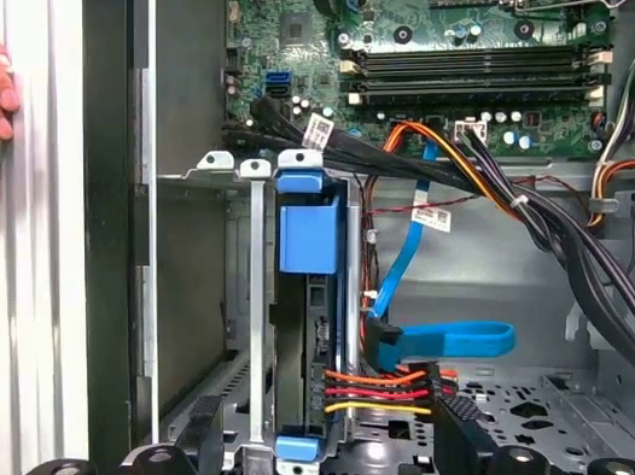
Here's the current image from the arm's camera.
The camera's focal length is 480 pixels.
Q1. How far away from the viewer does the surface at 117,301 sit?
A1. about 7.1 in

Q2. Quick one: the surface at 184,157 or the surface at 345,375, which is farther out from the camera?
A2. the surface at 184,157

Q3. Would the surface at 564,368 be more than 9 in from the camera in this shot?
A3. yes

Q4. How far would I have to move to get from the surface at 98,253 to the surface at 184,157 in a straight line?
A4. about 3.0 in

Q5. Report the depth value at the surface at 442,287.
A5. about 13.3 in

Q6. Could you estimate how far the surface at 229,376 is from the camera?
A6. about 11.4 in

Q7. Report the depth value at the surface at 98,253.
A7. about 7.1 in

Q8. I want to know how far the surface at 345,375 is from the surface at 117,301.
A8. about 3.7 in

